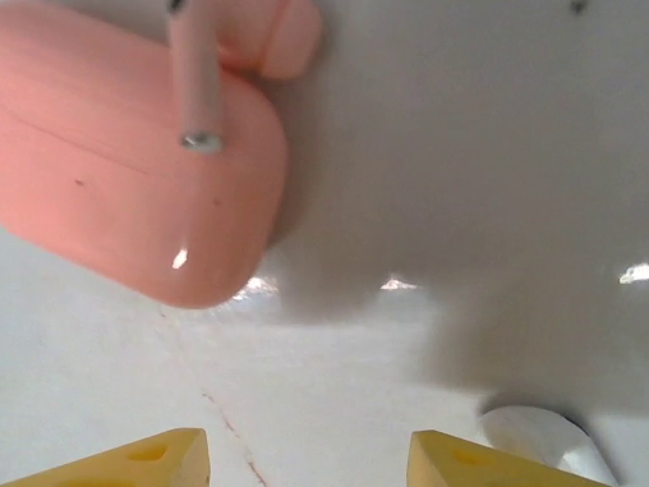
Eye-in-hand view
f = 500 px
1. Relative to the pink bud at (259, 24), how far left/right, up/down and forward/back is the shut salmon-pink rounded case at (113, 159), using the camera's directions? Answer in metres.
0.023 meters to the left, 0.018 meters down, 0.007 meters forward
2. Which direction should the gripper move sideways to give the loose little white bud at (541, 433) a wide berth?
Left
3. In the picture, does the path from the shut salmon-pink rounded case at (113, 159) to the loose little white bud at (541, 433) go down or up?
Down
